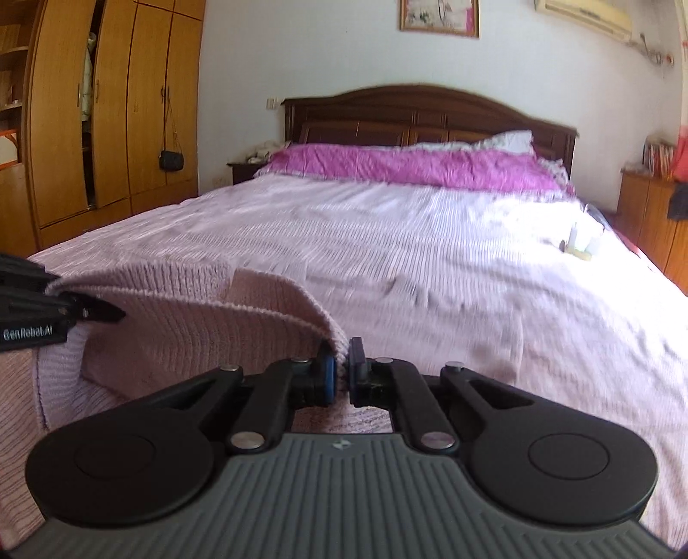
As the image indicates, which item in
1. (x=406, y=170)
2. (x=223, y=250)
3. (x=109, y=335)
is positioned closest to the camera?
(x=109, y=335)

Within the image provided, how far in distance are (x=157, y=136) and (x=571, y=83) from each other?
3.10 meters

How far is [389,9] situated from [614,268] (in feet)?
7.20

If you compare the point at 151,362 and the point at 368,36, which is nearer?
the point at 151,362

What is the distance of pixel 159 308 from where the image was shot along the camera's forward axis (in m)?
0.15

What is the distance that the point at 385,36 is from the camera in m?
1.82

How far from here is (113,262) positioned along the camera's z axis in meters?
0.50

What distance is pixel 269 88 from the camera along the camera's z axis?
2.18m

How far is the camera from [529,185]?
147.0cm

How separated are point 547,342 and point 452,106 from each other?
6.546 ft

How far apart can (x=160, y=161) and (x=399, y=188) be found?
190.0cm

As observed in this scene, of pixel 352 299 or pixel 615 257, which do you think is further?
pixel 615 257

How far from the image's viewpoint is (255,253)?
0.56m

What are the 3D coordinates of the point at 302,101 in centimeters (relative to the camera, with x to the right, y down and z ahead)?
(-29.5, -122.5, 212.2)

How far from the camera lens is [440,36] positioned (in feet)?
5.64

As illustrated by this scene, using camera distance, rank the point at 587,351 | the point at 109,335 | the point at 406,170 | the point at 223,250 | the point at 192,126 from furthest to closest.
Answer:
the point at 192,126 → the point at 406,170 → the point at 223,250 → the point at 587,351 → the point at 109,335

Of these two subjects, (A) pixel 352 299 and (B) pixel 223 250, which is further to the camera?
(B) pixel 223 250

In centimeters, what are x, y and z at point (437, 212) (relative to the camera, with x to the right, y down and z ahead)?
(29.5, -17.8, 97.6)

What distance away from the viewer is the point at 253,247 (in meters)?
0.59

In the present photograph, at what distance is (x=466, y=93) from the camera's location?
71.25 inches

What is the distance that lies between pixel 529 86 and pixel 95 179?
9.740 ft

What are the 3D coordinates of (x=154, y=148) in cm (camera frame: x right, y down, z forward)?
(-145.4, -92.6, 204.1)

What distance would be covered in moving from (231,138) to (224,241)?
218.4 cm
